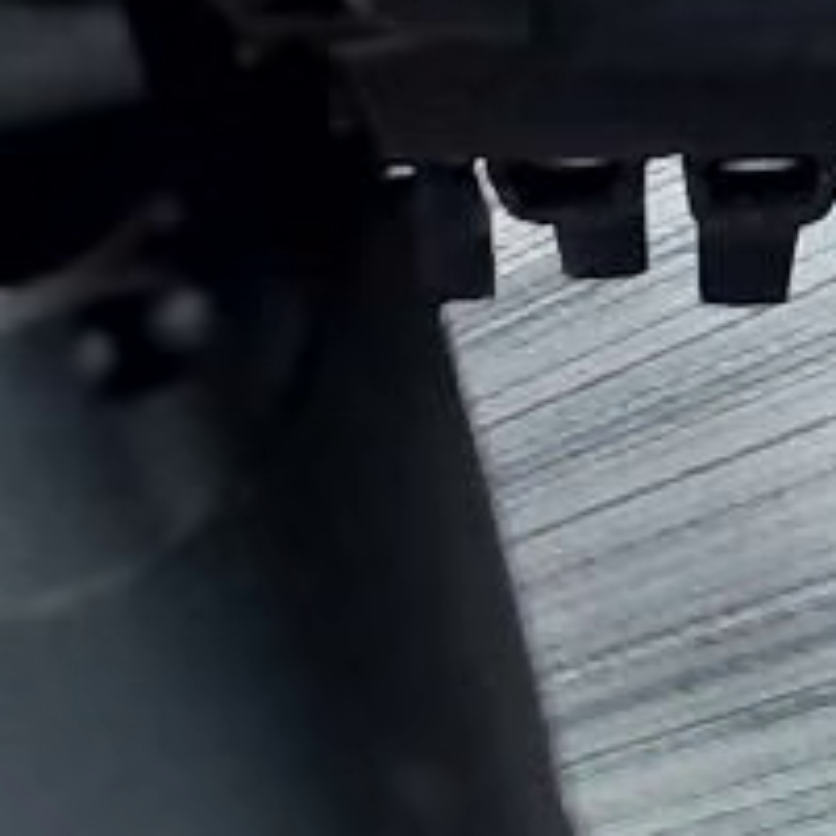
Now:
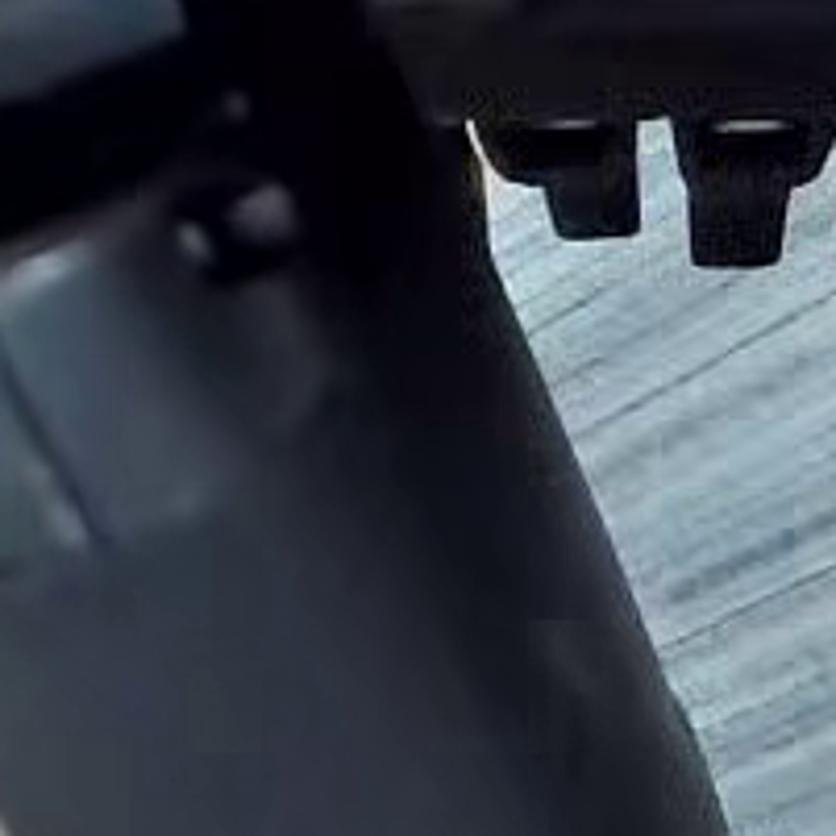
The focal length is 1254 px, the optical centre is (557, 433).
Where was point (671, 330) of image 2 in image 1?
hidden
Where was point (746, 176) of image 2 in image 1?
on the gripper
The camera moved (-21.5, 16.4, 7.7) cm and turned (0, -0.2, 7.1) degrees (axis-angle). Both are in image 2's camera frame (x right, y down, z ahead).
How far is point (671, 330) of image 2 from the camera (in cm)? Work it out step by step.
Match in image 1: hidden, so can't triangulate
Depth ≈ 64.4 cm
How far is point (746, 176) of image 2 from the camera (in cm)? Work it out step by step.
Match in image 1: it moves with the camera, so can't triangulate
Depth ≈ 11.3 cm
